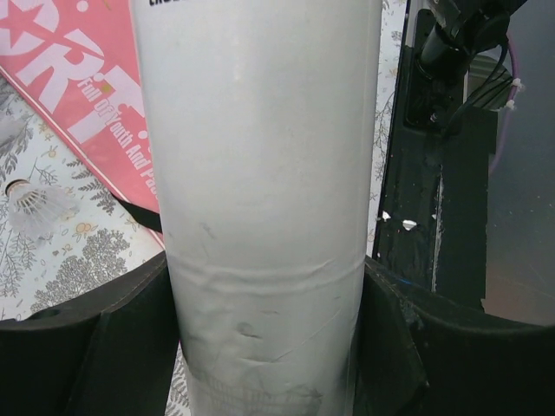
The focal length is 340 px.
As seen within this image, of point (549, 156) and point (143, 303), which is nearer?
point (143, 303)

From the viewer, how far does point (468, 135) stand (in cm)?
42.3

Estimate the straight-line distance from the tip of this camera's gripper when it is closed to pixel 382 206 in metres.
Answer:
0.278

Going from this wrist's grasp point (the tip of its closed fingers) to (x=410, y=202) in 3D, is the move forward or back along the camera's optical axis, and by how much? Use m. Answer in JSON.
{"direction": "forward", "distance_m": 0.245}

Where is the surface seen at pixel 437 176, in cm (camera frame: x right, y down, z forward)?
(20.0, -4.2, 40.5)

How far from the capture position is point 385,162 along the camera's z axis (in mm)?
410

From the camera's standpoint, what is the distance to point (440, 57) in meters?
0.408

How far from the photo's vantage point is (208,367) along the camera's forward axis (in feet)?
0.328

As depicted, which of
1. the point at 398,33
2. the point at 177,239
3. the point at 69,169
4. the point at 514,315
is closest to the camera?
the point at 177,239

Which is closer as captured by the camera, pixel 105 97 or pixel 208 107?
pixel 208 107

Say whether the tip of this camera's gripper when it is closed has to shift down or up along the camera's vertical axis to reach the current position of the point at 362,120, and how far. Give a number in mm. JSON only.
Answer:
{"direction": "up", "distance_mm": 39}

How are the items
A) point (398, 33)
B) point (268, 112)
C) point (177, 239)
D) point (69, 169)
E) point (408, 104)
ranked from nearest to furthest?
1. point (268, 112)
2. point (177, 239)
3. point (69, 169)
4. point (408, 104)
5. point (398, 33)

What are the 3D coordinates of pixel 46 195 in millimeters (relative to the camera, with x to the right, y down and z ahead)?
(-261, -18, 391)

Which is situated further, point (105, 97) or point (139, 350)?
point (105, 97)

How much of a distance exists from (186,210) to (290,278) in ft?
0.100

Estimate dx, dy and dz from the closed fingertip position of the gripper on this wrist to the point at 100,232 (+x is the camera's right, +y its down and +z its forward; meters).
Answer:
(-0.190, 0.006, 0.230)

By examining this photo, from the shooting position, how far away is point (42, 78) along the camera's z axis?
426 mm

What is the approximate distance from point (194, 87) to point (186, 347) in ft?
0.265

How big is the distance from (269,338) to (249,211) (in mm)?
36

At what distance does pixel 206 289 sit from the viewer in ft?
0.290

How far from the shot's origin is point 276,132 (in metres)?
0.070

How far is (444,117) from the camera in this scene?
1.383 feet

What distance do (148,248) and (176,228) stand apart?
30.9cm

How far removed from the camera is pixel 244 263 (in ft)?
0.266

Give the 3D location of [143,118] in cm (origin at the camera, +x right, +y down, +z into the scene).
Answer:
(-15.4, -11.2, 40.9)

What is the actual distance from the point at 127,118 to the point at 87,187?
9.6 centimetres

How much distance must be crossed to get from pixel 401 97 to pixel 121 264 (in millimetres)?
399
